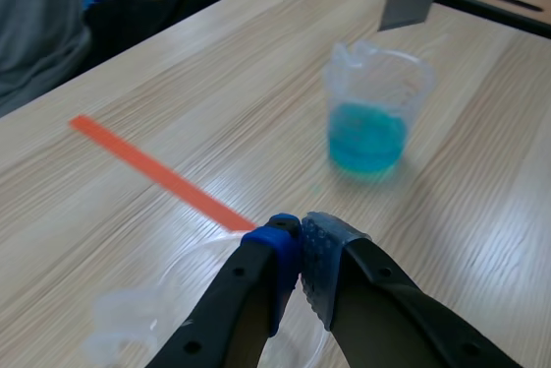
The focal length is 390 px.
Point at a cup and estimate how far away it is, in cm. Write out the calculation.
Location: (377, 88)
Endpoints: (339, 165), (391, 50)
Apparent size = sqrt((391 - 339)^2 + (165 - 50)^2) = 126 px
Physical size ≈ 11.8 cm
Depth = focal length * physical size / apparent size = 390 * 11.8 / 126 = 36.5 cm
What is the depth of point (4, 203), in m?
0.343
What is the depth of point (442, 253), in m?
0.327
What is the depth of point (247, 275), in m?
0.081
